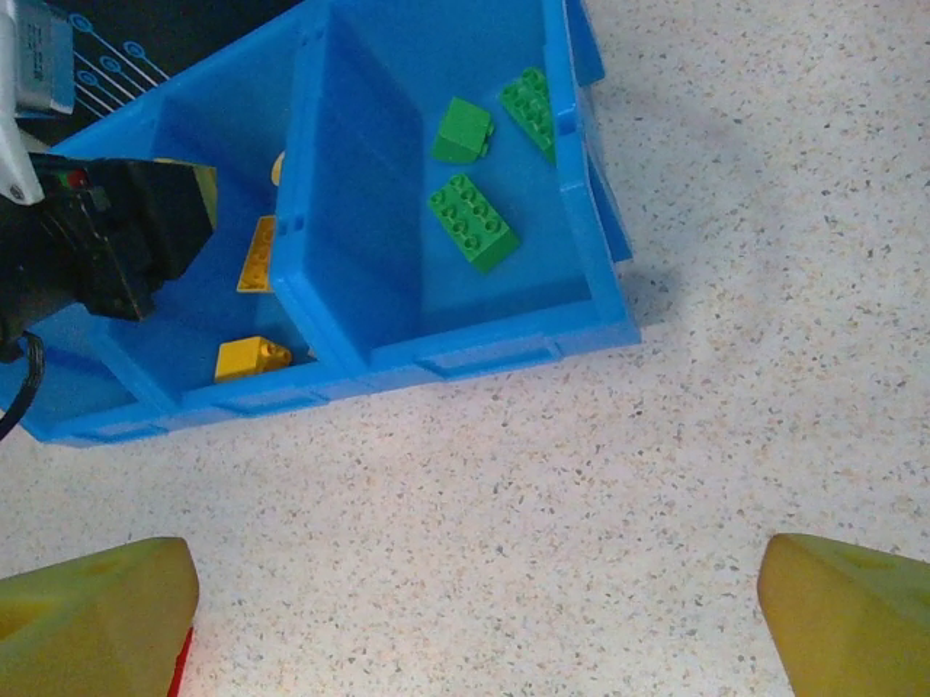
Query: So in this shot, is the green brick at (x=472, y=224) right or left of the yellow brick at (x=247, y=356)?
Result: right
Query: Vertically in the image, from the green brick at (x=472, y=224) to the yellow brick at (x=247, y=356): up or down?
Result: down
